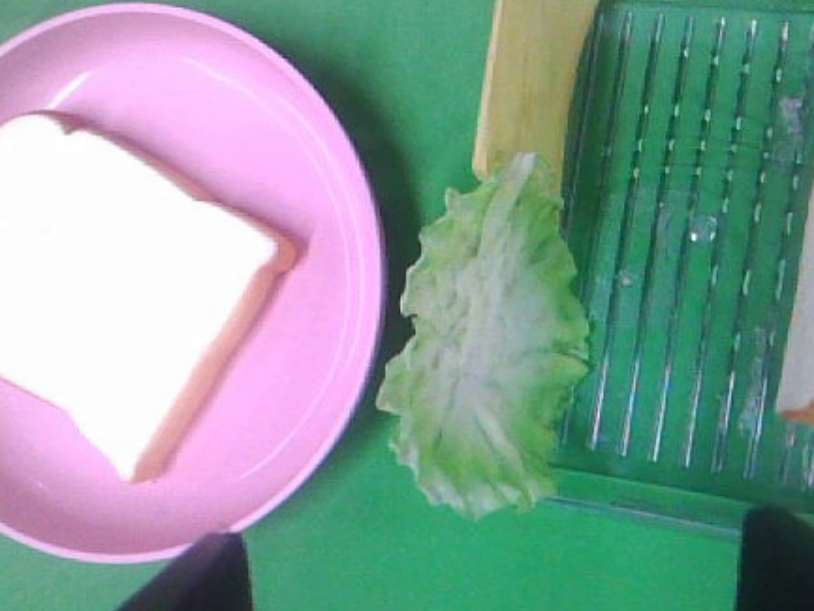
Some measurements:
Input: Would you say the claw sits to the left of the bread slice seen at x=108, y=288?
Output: no
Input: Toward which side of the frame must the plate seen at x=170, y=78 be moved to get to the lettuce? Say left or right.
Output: right
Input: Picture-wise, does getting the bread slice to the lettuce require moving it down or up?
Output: down
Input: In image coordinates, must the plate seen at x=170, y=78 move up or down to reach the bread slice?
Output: down
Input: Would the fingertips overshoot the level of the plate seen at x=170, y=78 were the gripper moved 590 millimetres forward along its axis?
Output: yes
